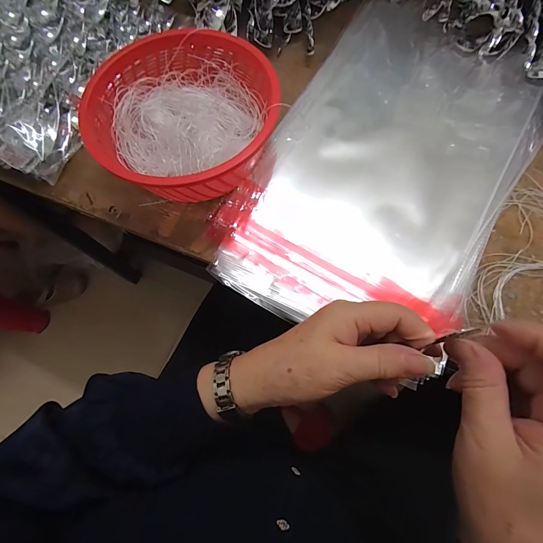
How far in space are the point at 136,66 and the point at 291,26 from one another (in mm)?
216

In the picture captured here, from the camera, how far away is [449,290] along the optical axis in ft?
0.944

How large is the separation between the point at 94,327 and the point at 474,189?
3.829ft

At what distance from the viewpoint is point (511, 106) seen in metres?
0.363

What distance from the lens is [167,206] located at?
1.118 ft

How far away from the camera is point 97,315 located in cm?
109.5

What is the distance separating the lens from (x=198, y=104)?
1.128ft

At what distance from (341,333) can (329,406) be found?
737 millimetres

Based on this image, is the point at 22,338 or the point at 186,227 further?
the point at 22,338

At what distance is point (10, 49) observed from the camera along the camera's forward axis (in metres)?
0.341

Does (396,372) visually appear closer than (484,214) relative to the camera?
Yes

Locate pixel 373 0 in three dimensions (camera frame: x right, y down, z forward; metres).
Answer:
(0.135, -0.360, 0.423)

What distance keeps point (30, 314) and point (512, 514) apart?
118.9cm

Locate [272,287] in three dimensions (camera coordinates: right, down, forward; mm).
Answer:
(1, 15, 305)

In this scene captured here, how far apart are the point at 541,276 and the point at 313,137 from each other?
26.5 cm

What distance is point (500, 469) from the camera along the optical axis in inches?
6.39

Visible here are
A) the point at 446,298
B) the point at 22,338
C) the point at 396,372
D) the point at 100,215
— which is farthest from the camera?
the point at 22,338

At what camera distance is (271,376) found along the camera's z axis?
212mm

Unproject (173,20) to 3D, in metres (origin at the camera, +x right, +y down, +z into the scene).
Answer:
(-0.131, -0.336, 0.426)

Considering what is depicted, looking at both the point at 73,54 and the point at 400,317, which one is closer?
the point at 400,317

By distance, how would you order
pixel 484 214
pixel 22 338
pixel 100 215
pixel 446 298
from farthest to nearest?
pixel 22 338
pixel 100 215
pixel 484 214
pixel 446 298

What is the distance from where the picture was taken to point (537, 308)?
11.64 inches

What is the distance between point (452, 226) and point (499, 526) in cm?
24.0
